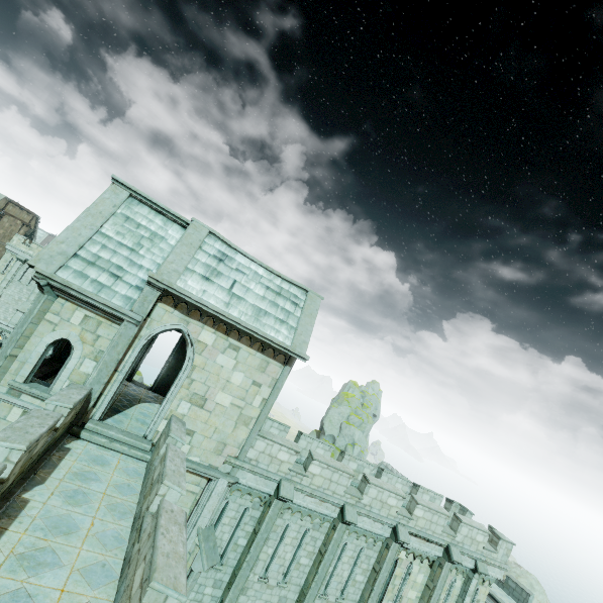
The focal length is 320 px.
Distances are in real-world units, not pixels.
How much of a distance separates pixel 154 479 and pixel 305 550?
9426 millimetres

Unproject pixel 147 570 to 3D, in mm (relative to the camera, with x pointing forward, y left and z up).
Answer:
(5171, 2506, -4383)

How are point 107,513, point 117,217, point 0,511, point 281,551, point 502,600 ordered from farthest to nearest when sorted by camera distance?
point 502,600 > point 281,551 > point 117,217 > point 107,513 > point 0,511

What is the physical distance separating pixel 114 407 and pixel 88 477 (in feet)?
16.1

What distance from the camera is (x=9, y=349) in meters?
10.4

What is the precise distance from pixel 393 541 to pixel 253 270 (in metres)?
14.3

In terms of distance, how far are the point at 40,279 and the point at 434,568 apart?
72.1 ft

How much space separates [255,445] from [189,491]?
2941 mm

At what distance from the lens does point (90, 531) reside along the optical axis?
724 centimetres

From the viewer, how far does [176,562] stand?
18.0 feet

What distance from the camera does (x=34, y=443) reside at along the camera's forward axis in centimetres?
683

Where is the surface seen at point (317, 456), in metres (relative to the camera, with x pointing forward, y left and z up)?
(14.46, -0.72, -6.99)

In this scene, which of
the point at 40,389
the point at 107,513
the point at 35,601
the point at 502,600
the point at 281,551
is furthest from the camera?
the point at 502,600

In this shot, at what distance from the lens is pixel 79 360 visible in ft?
36.9

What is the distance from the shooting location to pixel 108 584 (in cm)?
625

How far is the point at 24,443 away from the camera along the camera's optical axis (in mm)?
6397

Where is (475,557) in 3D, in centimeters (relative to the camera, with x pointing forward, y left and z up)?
(1714, -931, -1373)

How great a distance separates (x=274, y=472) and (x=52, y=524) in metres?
8.28

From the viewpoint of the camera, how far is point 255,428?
13.3 metres

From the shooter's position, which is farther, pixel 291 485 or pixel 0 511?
pixel 291 485

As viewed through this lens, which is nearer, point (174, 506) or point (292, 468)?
point (174, 506)

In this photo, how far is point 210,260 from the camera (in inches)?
514

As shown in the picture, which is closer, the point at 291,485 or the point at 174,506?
the point at 174,506
